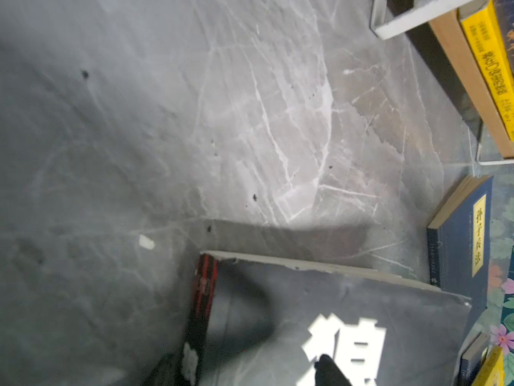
Suppose a check flags an error unless the yellow-spined book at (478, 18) sits left of the gripper from the camera's view. Would the check pass?
no
If the yellow-spined book were moved farther out on its current side of the gripper, which way would it go in the image, right or left?
right
